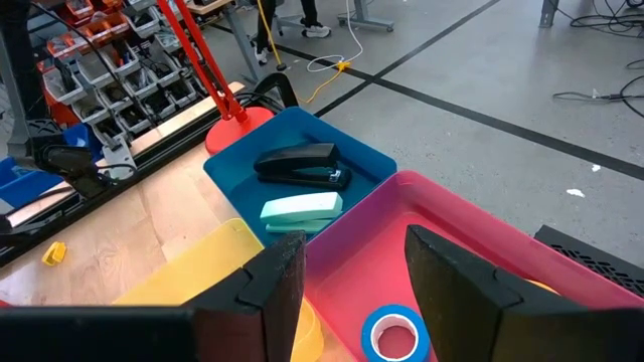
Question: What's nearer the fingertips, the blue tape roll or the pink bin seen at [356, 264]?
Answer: The blue tape roll.

